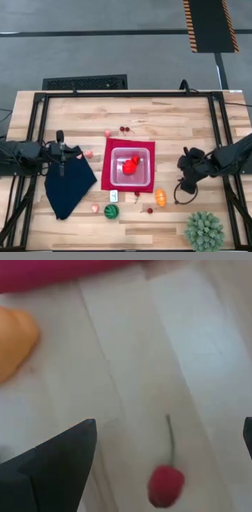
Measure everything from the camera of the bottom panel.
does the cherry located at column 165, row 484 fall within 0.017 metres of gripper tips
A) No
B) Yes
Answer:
A) No
